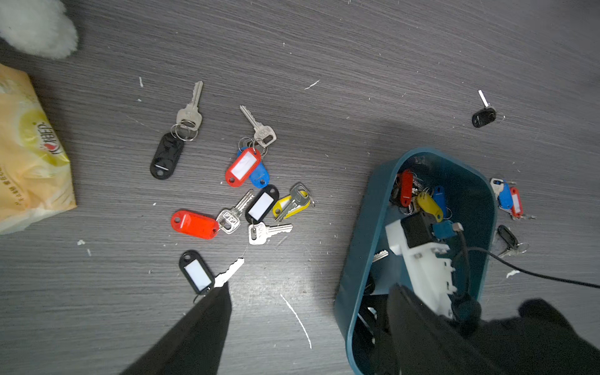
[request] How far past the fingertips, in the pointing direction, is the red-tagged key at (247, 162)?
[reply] Depth-wise, along the approach, the red-tagged key at (247, 162) lies in front of the fingers by 15.7 centimeters.
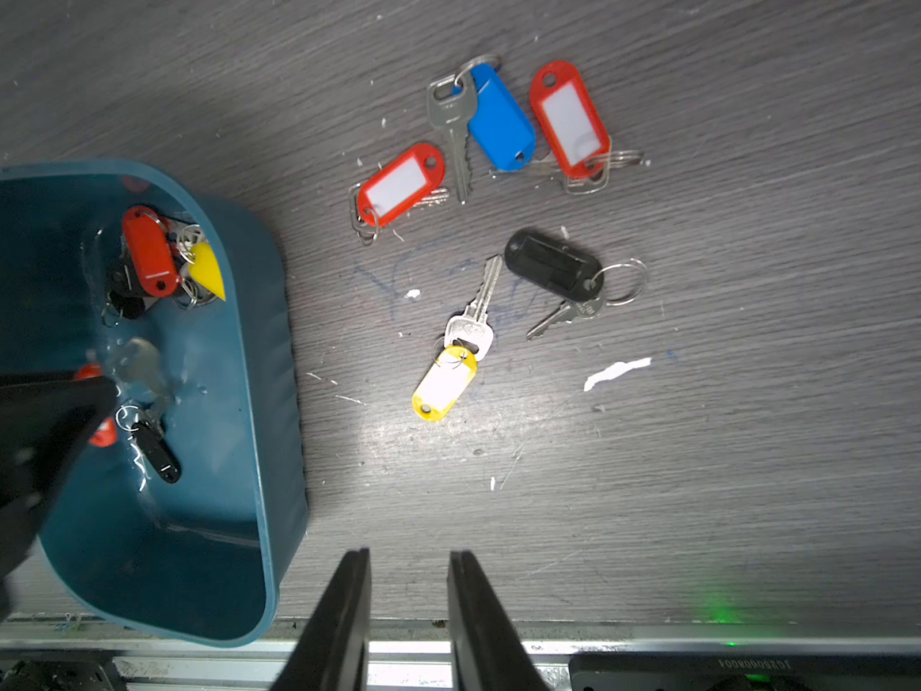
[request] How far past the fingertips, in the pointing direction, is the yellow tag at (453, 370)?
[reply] Depth-wise, along the approach, the yellow tag at (453, 370) lies in front of the fingers by 12.4 centimeters.
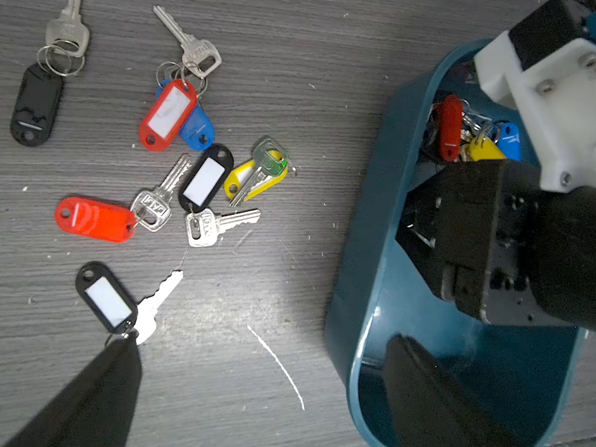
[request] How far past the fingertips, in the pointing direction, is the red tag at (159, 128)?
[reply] Depth-wise, along the approach, the red tag at (159, 128) lies in front of the fingers by 13.8 centimeters.
